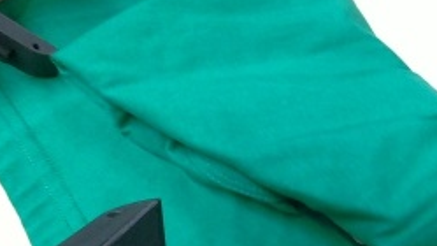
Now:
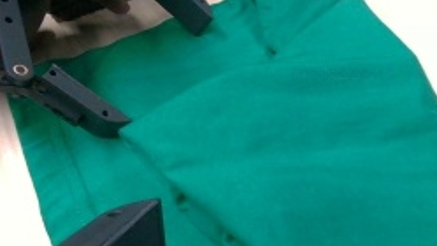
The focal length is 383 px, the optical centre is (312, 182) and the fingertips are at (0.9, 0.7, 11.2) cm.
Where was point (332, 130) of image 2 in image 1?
[263, 45]
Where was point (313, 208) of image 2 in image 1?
[247, 108]
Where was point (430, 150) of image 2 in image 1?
[356, 58]
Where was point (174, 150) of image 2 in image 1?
[109, 69]
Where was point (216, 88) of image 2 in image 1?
[146, 11]
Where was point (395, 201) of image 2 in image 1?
[323, 98]
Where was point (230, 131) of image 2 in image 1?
[163, 50]
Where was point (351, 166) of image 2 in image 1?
[282, 73]
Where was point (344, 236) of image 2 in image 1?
[277, 129]
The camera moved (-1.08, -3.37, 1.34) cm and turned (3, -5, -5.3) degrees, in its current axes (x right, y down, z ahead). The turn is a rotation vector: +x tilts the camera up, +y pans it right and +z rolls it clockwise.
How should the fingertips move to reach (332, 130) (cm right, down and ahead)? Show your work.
Match in image 1: (263, 45)
Lens distortion: small
Corrected for the turn = (263, 45) rotated by (-3, 5, 5.3) degrees = (309, 66)
Shift in y = 66 - 130 = -64 px
Pixels from centre = 66 - 182 = -116 px
Depth = (focal length * move down - pixels from centre * move ahead) / shift = (383 * (-3.37) - (-116) * 1.34) / (-64) = (-1290.71 - (-155.44)) / (-64) = -1135.27 / (-64) = 17.7 cm
Right of the camera = (x - centre x) * depth / focal length = (332 - 312) * 17.7 / 383 = 0.9 cm
Down from the camera = (y - centre y) * depth / focal length = (130 - 182) * 17.7 / 383 = -2.4 cm
Offset = (right, down, depth) - fingertips = (0.9, -2.4, 17.7) - (0.9, 0.7, 11.2) = (0.0, -3.1, 6.5) cm
Between the fingers? no
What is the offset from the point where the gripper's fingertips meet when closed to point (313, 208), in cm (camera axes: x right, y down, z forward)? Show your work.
Match in image 1: (247, 108)
Lens distortion: small
Corrected for the turn = (247, 108) rotated by (-3, 5, 5.3) degrees = (287, 125)
Shift in y = 125 - 208 = -83 px
Pixels from centre = 125 - 182 = -57 px
Depth = (focal length * move down - pixels from centre * move ahead) / shift = (383 * (-3.37) - (-57) * 1.34) / (-83) = (-1290.71 - (-76.38)) / (-83) = -1214.33 / (-83) = 14.6 cm
Right of the camera = (x - centre x) * depth / focal length = (313 - 312) * 14.6 / 383 = 0.0 cm
Down from the camera = (y - centre y) * depth / focal length = (208 - 182) * 14.6 / 383 = 1.0 cm
Offset = (right, down, depth) - fingertips = (0.0, 1.0, 14.6) - (0.9, 0.7, 11.2) = (-0.9, 0.3, 3.4) cm
Between the fingers? no
